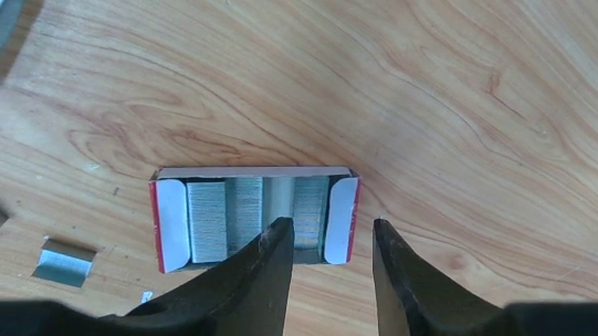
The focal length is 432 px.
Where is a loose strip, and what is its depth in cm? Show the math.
Pixel: (62, 263)
Endpoints: (59, 282), (70, 242)
Size in the image = √((70 - 59)² + (282 - 242)²) = 41 px
True size ≈ 1.6 cm
Depth = focal length × true size / size in the image = 432 × 1.6 / 41 = 16.9 cm
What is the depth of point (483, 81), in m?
0.16
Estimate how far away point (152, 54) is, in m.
0.13
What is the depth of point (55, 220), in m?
0.15
